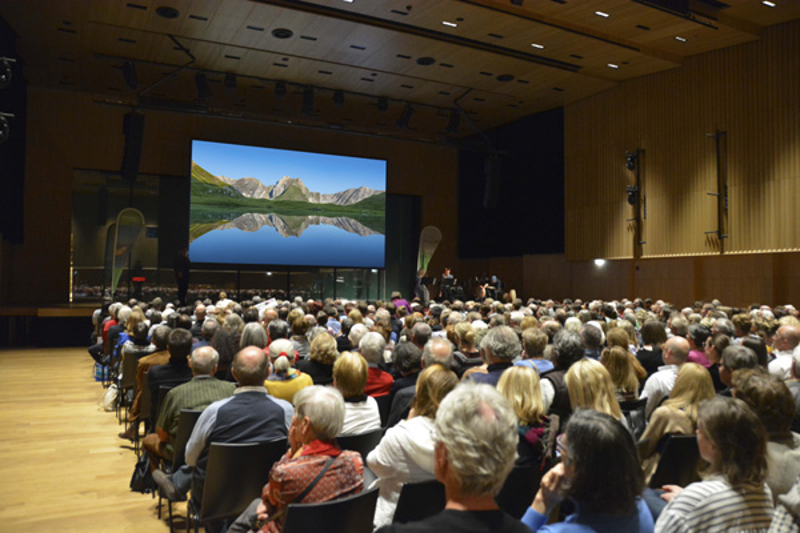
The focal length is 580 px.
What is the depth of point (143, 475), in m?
4.211
